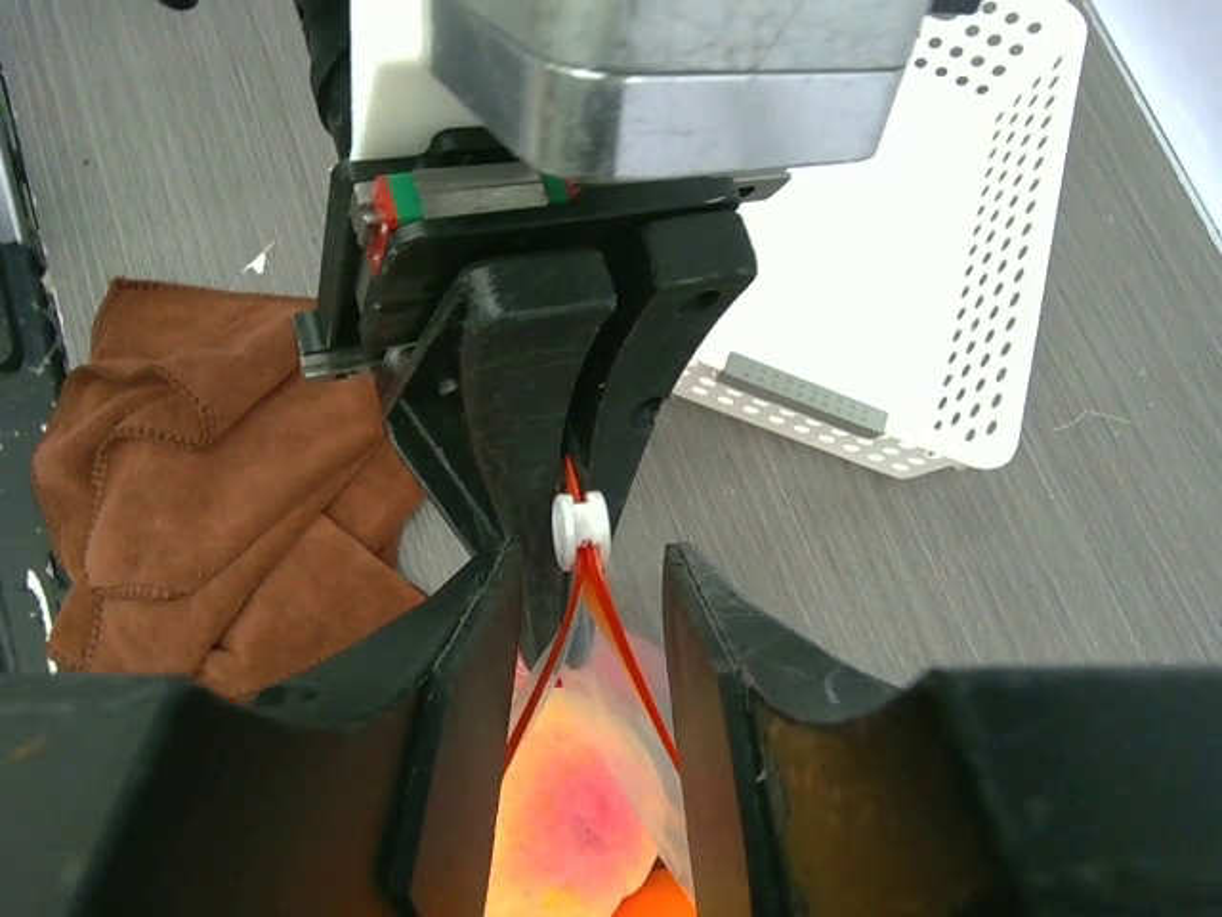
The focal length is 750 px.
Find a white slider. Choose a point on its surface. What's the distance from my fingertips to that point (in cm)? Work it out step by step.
Where the fingertips would meet: pixel (589, 557), depth: about 14.9 cm
White slider: pixel (579, 524), depth: about 16.1 cm
Forward = object depth - fingertip depth = 16.1 - 14.9 = 1.2 cm
Right of the fingertips: about -0.2 cm
Down from the fingertips: about -0.6 cm
Total distance = sqrt(forward^2 + right^2 + down^2) = sqrt(1.2^2 + (-0.2)^2 + (-0.6)^2) = 1.4 cm
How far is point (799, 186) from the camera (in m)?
0.462
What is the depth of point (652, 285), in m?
0.122
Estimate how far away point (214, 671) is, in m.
0.319
